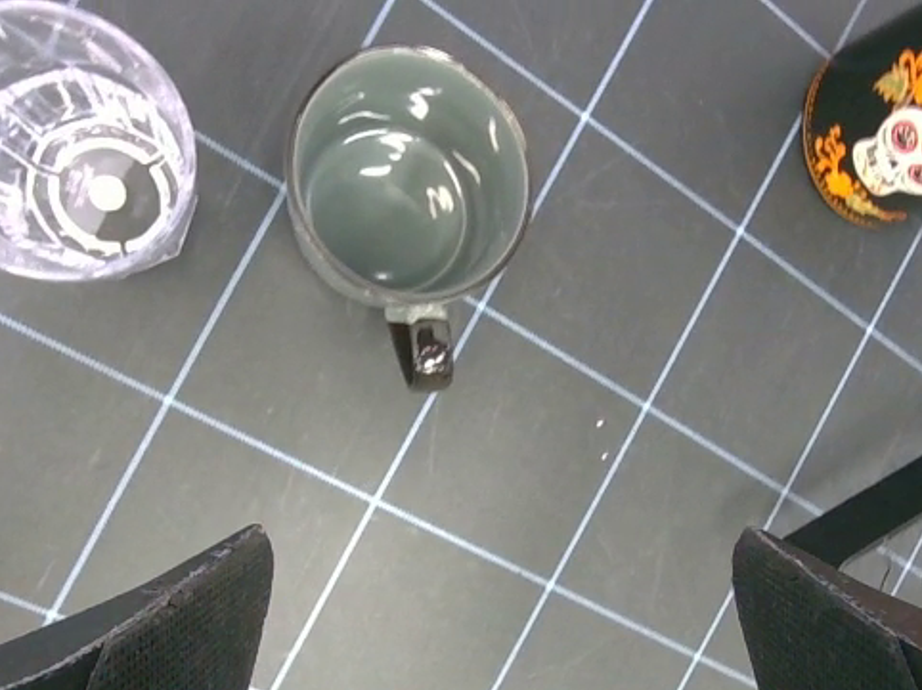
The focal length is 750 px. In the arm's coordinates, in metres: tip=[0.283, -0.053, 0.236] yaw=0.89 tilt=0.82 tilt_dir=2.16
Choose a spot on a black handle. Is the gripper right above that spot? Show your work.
Black handle: pixel (421, 341)
Going straight down, the gripper lands at: (365, 451)
Offset right in the image ≈ 0.012 m
Offset up in the image ≈ 0.048 m
Image right, in the arm's axes = (cos(yaw), sin(yaw)) = (cos(0.89), sin(0.89)) = (0.629, 0.777)
Image up, in the arm's axes = (-sin(yaw), cos(yaw)) = (-0.777, 0.629)
Move = offset right · image right + offset up · image up = 0.012 · (0.629, 0.777) + 0.048 · (-0.777, 0.629) = (-0.030, 0.040) m
Target = tip + move = (0.283, -0.053) + (-0.030, 0.040) = (0.253, -0.013) m
Length of the move = √((-0.030)² + 0.040²) = 0.050 m
Lined up (within 0.02 m)? 0.050 ≥ 0.02, so no
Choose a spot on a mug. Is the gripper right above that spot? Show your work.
Mug: pixel (408, 159)
Going straight down, the gripper lands at: (365, 451)
Offset right in the image ≈ 0.022 m
Offset up in the image ≈ 0.137 m
Image right, in the arm's axes = (cos(yaw), sin(yaw)) = (cos(0.89), sin(0.89)) = (0.629, 0.777)
Image up, in the arm's axes = (-sin(yaw), cos(yaw)) = (-0.777, 0.629)
Move = offset right · image right + offset up · image up = 0.022 · (0.629, 0.777) + 0.137 · (-0.777, 0.629) = (-0.093, 0.103) m
Target = tip + move = (0.283, -0.053) + (-0.093, 0.103) = (0.190, 0.050) m
Length of the move = √((-0.093)² + 0.103²) = 0.139 m
Lined up (within 0.02 m)? 0.139 ≥ 0.02, so no
